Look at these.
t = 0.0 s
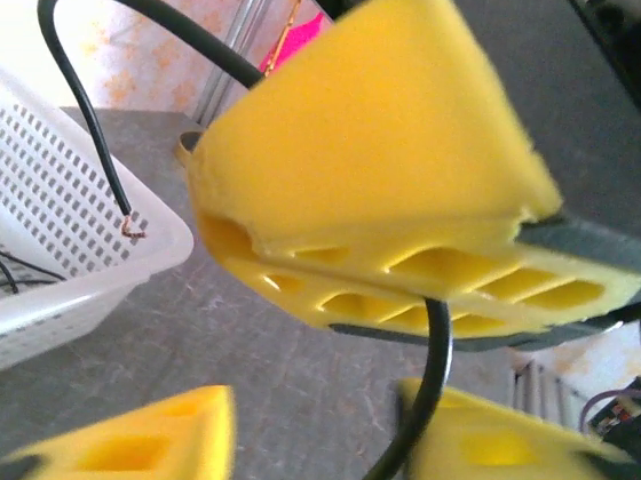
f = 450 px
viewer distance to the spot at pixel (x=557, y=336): 8.7 cm.
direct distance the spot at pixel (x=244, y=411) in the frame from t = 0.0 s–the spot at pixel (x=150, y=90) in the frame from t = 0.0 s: 58.2 cm.
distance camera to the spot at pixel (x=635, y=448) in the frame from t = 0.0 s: 37.9 cm.
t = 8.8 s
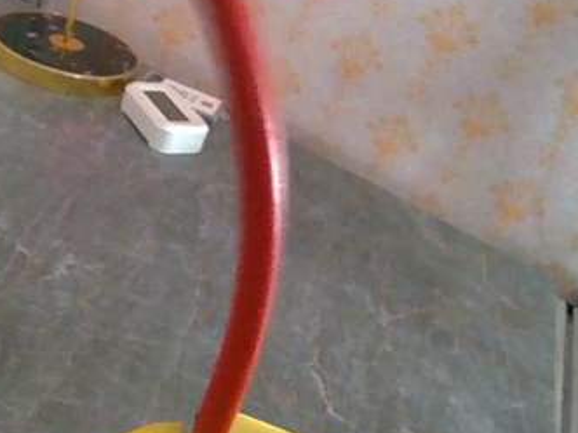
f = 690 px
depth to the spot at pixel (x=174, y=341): 41.7 cm.
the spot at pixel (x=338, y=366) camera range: 46.3 cm.
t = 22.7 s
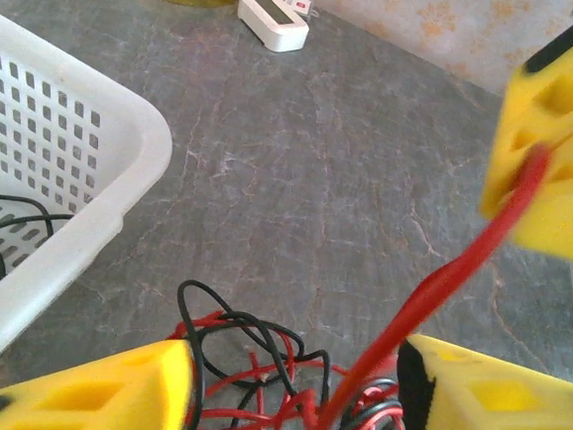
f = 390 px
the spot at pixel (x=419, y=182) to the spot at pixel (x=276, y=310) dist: 20.8 cm.
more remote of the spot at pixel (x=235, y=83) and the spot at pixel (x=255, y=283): The spot at pixel (x=235, y=83).
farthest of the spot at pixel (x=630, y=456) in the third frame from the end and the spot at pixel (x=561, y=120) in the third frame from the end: The spot at pixel (x=630, y=456) in the third frame from the end.
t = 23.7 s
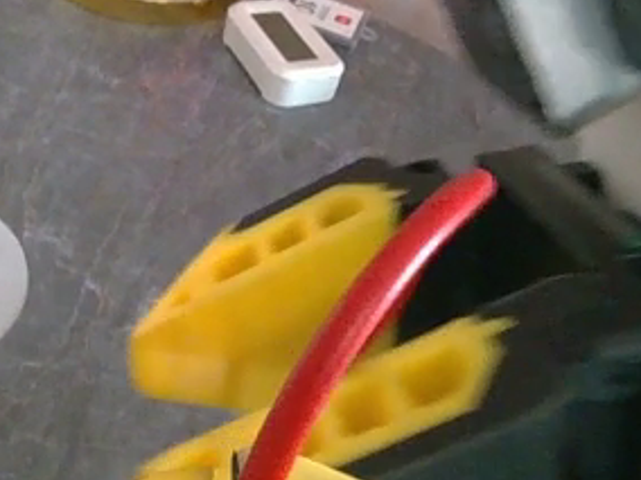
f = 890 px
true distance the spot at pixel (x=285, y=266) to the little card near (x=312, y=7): 50.3 cm.
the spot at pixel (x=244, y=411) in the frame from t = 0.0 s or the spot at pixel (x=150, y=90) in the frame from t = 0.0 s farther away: The spot at pixel (x=150, y=90) in the frame from t = 0.0 s.
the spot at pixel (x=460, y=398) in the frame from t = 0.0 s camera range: 8.2 cm.
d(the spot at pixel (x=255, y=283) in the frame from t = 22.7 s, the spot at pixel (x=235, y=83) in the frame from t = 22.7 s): 22.2 cm.
